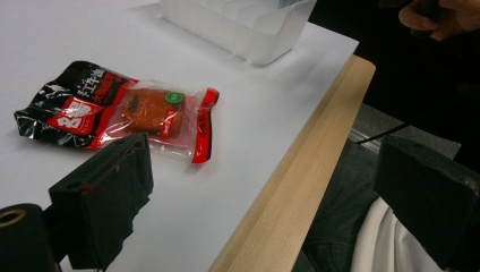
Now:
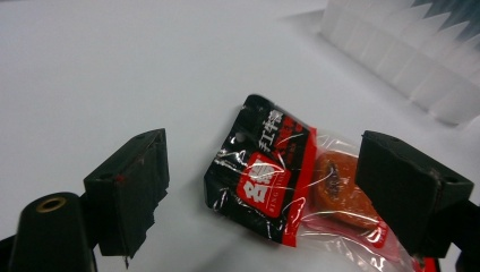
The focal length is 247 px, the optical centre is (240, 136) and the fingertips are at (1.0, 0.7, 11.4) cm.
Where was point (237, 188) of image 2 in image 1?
[49, 120]
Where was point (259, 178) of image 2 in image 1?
[76, 114]
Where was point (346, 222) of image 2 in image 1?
[141, 126]
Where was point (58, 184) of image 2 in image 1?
out of view
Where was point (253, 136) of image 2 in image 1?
[72, 88]
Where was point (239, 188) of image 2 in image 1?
[51, 120]
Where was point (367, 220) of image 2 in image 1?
[156, 122]
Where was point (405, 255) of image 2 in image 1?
[193, 139]
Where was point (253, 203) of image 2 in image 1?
[65, 128]
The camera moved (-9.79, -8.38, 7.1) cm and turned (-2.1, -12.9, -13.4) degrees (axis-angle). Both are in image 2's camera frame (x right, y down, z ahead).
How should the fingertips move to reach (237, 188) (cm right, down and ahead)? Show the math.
Match in image 1: (49, 120)
Lens distortion: small
Corrected for the turn = (49, 120) rotated by (2.1, 12.9, 13.4) degrees = (133, 81)
Shift in y = 81 - 188 = -107 px
Pixels from centre = 81 - 136 = -55 px
Depth = (focal length * move down - pixels from centre * move ahead) / shift = (247 * (-8.38) - (-55) * 7.1) / (-107) = (-2069.86 - (-390.5)) / (-107) = -1679.36 / (-107) = 15.7 cm
Right of the camera = (x - centre x) * depth / focal length = (237 - 240) * 15.7 / 247 = -0.2 cm
Down from the camera = (y - centre y) * depth / focal length = (188 - 136) * 15.7 / 247 = 3.3 cm
From the fingertips = (right, down, depth) - fingertips = (-0.2, 3.3, 15.7) - (1.0, 0.7, 11.4) = (-1.2, 2.6, 4.3) cm
Would the fingertips close on that exact spot? no
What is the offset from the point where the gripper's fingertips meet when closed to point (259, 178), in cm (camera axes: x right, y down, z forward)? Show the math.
Match in image 1: (76, 114)
Lens distortion: small
Corrected for the turn = (76, 114) rotated by (2.1, 12.9, 13.4) degrees = (155, 80)
Shift in x = 155 - 259 = -104 px
Pixels from centre = 155 - 240 = -85 px
Depth = (focal length * move right - pixels from centre * move ahead) / shift = (247 * (-9.79) - (-85) * 7.1) / (-104) = (-2418.13 - (-603.5)) / (-104) = -1814.63 / (-104) = 17.4 cm
Right of the camera = (x - centre x) * depth / focal length = (259 - 240) * 17.4 / 247 = 1.3 cm
Down from the camera = (y - centre y) * depth / focal length = (178 - 136) * 17.4 / 247 = 3.0 cm
From the fingertips = (right, down, depth) - fingertips = (1.3, 3.0, 17.4) - (1.0, 0.7, 11.4) = (0.3, 2.3, 6.0) cm
Would the fingertips close on that exact spot? no
